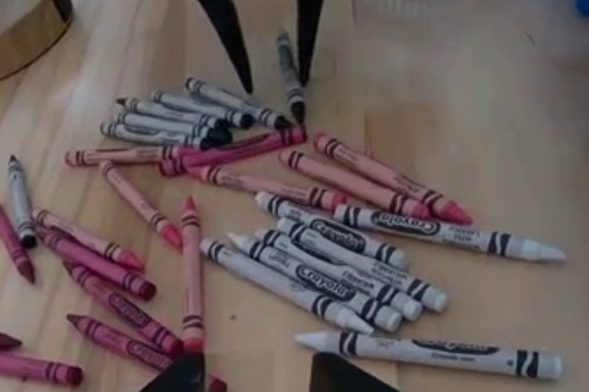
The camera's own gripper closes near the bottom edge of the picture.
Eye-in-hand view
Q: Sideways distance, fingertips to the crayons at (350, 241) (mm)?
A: It's 49 mm right.
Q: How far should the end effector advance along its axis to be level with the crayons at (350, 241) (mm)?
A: About 140 mm, forward only.
